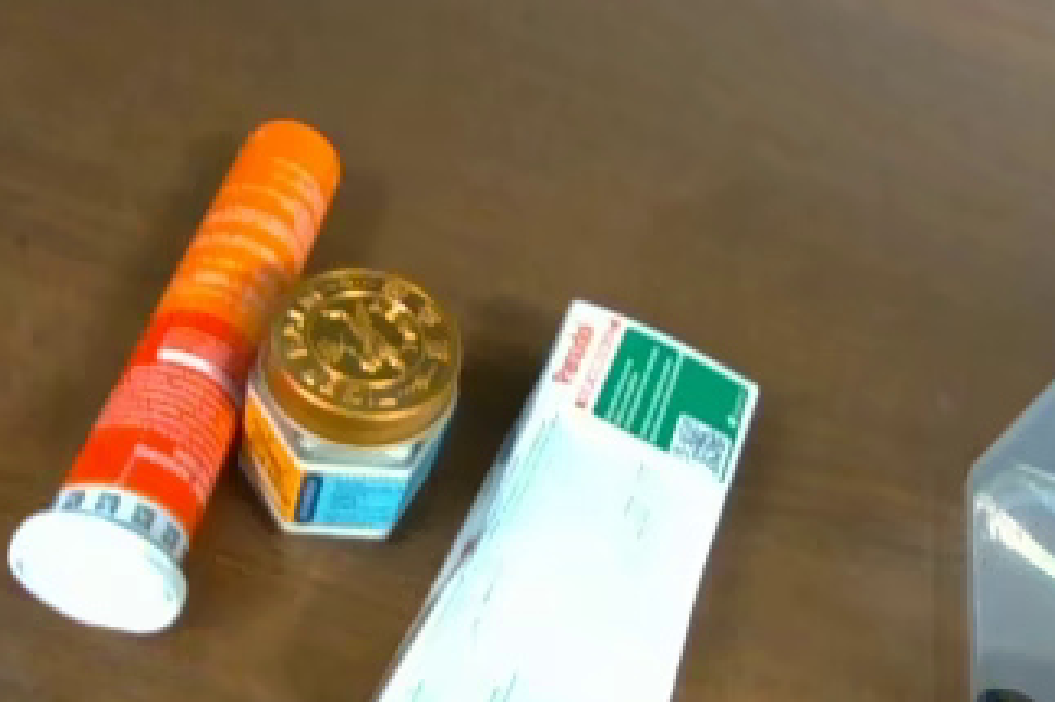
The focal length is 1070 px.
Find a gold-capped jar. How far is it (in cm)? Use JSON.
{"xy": [354, 393], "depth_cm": 20.4}
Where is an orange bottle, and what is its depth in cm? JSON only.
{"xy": [99, 546], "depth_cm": 19.7}
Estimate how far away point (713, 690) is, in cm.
23.8
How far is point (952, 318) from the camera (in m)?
0.34
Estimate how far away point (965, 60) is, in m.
0.45
